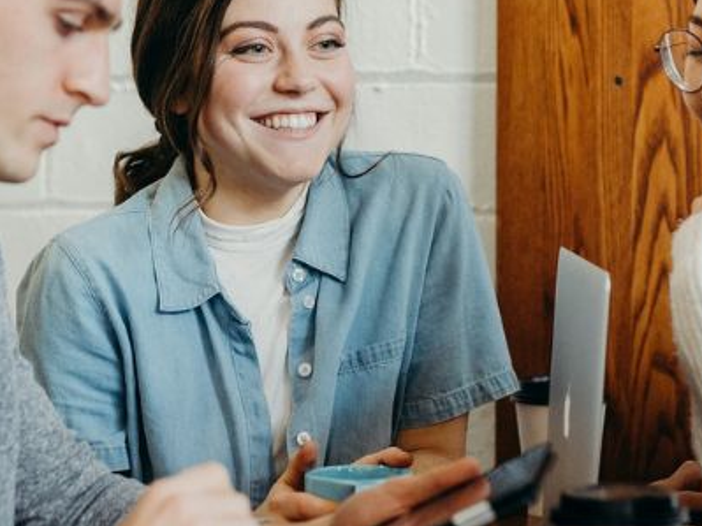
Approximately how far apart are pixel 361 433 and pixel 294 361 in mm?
114

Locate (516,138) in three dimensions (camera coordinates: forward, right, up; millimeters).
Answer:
(1748, 197, 149)

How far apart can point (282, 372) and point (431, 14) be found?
18.7 inches

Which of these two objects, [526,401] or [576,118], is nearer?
[526,401]

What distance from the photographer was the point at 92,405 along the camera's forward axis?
156 centimetres

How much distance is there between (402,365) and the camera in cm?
167

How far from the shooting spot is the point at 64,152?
75.3 inches

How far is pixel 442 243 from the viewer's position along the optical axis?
65.9 inches

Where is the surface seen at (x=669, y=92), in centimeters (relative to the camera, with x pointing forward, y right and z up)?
(170, 37, 20)

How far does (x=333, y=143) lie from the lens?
1651 millimetres

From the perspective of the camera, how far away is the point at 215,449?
1591 mm

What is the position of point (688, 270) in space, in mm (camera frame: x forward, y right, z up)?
(1301, 301, -6)

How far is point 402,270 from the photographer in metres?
1.66

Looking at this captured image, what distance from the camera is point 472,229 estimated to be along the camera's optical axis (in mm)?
1681

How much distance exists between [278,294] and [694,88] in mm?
505

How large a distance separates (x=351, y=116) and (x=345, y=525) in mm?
697

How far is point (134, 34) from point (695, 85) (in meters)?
0.63

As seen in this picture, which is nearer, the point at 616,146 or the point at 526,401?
the point at 526,401

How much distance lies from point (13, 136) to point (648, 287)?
94 centimetres

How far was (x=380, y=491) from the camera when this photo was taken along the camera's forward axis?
1117 mm
